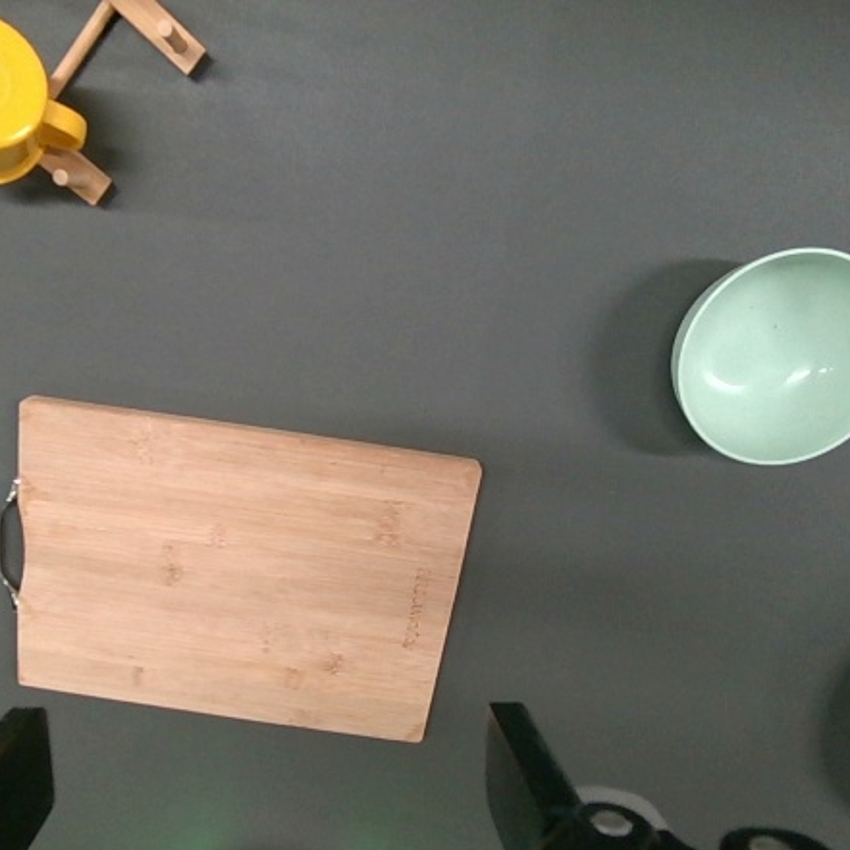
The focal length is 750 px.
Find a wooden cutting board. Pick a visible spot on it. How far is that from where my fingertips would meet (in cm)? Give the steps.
Where the fingertips would meet: at (271, 753), depth ≈ 16.4 cm
Wooden cutting board: at (228, 569), depth ≈ 55.8 cm
Ahead = object depth - fingertip depth = 55.8 - 16.4 = 39.4 cm
Right of the fingertips ≈ -5.7 cm
Down from the fingertips ≈ 1.1 cm
Distance = √(ahead² + right² + down²) = √(39.4² + (-5.7)² + 1.1²) = 39.8 cm
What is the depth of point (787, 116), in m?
0.462
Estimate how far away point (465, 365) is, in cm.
51.7
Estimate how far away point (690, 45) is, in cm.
45.3
